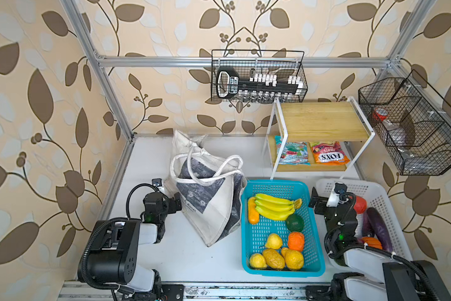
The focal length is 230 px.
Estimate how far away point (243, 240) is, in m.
0.779
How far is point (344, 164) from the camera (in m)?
0.898
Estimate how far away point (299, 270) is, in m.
0.782
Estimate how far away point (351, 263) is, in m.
0.616
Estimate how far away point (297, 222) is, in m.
0.856
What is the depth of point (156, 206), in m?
0.732
